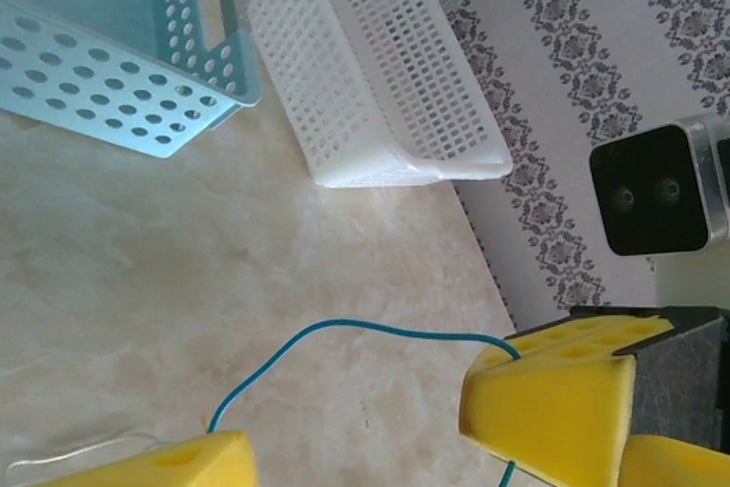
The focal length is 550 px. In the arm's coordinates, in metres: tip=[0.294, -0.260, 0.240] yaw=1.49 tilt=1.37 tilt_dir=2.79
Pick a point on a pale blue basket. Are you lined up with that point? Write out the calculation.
Pale blue basket: pixel (105, 57)
Going straight down, the gripper lands: below the picture
Offset right in the picture ≈ -0.079 m
Offset up in the picture ≈ 0.213 m
Picture right, in the arm's axes = (cos(yaw), sin(yaw)) = (cos(1.49), sin(1.49)) = (0.081, 0.997)
Picture up, in the arm's axes = (-sin(yaw), cos(yaw)) = (-0.997, 0.081)
Move = offset right * picture right + offset up * picture up = -0.079 * (0.081, 0.997) + 0.213 * (-0.997, 0.081) = (-0.219, -0.062) m
Goal = tip + move = (0.294, -0.260) + (-0.219, -0.062) = (0.075, -0.322) m
Distance to move = sqrt((-0.219)^2 + (-0.062)^2) = 0.228 m
Lined up (within 0.02 m)? 0.228 >= 0.02, so no
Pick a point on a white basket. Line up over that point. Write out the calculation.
White basket: pixel (357, 97)
Going straight down, the gripper lands: below the picture
Offset right in the picture ≈ 0.051 m
Offset up in the picture ≈ 0.334 m
Picture right, in the arm's axes = (cos(yaw), sin(yaw)) = (cos(1.49), sin(1.49)) = (0.081, 0.997)
Picture up, in the arm's axes = (-sin(yaw), cos(yaw)) = (-0.997, 0.081)
Move = offset right * picture right + offset up * picture up = 0.051 * (0.081, 0.997) + 0.334 * (-0.997, 0.081) = (-0.329, 0.078) m
Goal = tip + move = (0.294, -0.260) + (-0.329, 0.078) = (-0.035, -0.182) m
Distance to move = sqrt((-0.329)^2 + 0.078^2) = 0.338 m
Lined up before the move (within 0.02 m)? 0.338 >= 0.02, so no
